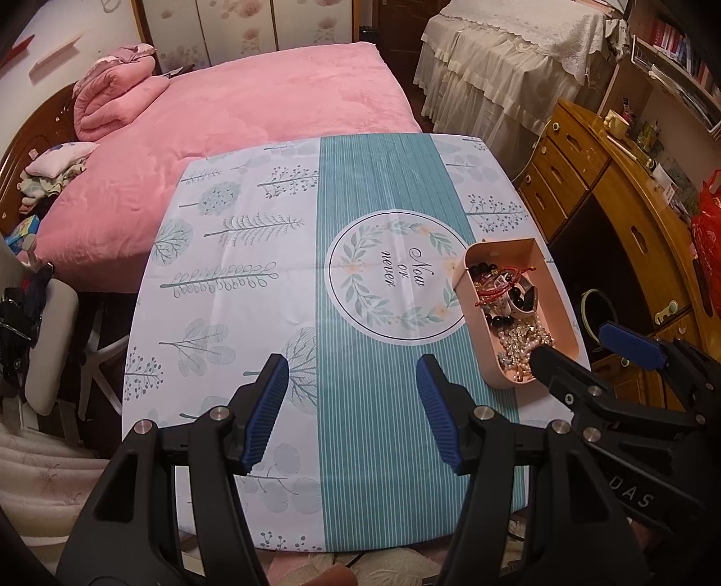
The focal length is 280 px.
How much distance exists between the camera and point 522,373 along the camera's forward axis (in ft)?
0.904

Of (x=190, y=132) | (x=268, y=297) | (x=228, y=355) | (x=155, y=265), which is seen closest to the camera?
(x=228, y=355)

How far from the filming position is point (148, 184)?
650 mm

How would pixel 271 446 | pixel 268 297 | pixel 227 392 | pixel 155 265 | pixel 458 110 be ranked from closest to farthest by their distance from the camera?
pixel 271 446 < pixel 227 392 < pixel 268 297 < pixel 155 265 < pixel 458 110

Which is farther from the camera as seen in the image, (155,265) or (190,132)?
(190,132)

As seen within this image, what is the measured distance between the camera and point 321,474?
0.234 metres

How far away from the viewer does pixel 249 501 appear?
214 millimetres

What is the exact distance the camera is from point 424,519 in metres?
0.206

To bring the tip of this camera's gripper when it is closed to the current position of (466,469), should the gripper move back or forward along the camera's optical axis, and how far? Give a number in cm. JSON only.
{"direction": "back", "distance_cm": 6.7}

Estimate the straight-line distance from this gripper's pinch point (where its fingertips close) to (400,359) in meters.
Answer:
0.179

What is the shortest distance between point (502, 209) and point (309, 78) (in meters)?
1.105

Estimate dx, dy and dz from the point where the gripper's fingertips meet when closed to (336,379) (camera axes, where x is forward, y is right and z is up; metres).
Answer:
(0.154, -0.018, -0.066)

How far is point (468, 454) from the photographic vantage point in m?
0.065

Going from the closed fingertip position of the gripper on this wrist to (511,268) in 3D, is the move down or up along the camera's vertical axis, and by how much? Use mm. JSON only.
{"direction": "up", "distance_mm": 56}

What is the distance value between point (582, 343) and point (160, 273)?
2.094 feet

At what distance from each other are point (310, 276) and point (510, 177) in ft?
4.072

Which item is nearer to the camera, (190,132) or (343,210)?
(343,210)

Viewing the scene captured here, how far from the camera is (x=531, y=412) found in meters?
0.257

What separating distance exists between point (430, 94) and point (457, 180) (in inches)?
66.20

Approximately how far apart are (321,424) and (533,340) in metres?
0.271

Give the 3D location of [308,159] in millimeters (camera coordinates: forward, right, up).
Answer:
(465, -82, 227)

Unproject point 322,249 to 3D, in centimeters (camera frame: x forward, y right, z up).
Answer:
(36.6, -4.2, 4.7)

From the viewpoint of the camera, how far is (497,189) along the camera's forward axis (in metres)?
0.436

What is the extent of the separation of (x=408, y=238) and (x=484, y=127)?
1144 mm

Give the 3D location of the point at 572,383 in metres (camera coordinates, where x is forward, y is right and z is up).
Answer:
(0.088, 0.096, -0.043)

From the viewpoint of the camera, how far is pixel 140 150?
2.539 feet

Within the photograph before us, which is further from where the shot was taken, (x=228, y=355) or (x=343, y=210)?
(x=343, y=210)
